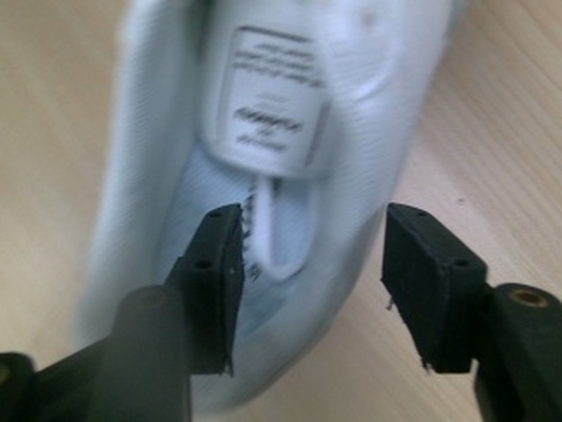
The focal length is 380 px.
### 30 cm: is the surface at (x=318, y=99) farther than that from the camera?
No

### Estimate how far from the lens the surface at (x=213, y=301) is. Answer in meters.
0.074 m or so.

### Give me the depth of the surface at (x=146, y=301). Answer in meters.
Looks like 0.067 m.

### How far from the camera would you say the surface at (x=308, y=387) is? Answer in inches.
About 7.4 in from the camera.

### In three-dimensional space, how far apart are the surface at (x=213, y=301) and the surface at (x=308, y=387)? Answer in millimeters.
Roughly 135 mm in a straight line.

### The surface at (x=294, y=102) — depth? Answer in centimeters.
The surface at (x=294, y=102) sits about 13.0 cm away.

